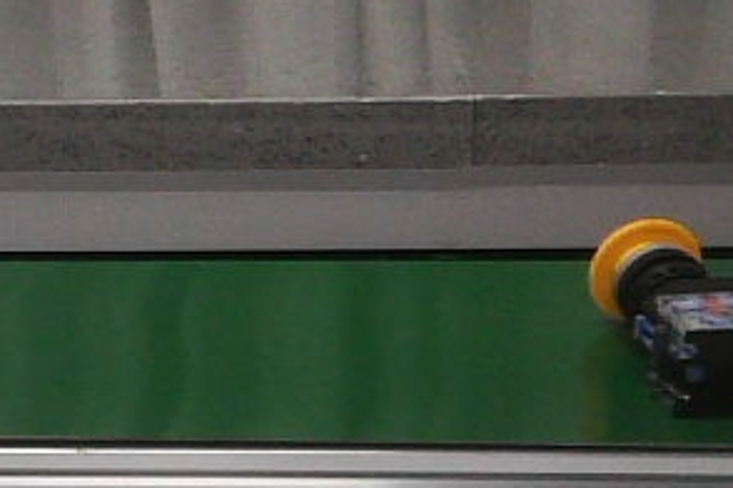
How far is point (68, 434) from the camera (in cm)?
36.3
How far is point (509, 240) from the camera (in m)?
0.687
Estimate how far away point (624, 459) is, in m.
0.355
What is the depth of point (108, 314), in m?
0.443
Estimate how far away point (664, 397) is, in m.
0.374
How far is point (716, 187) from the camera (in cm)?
67.2
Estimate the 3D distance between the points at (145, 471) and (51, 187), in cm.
35.7
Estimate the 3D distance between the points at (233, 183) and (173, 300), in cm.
24.1
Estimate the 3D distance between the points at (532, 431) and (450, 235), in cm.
34.6
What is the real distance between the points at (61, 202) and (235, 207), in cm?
9.8
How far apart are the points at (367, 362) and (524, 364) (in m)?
0.051
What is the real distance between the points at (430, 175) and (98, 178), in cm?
18.4
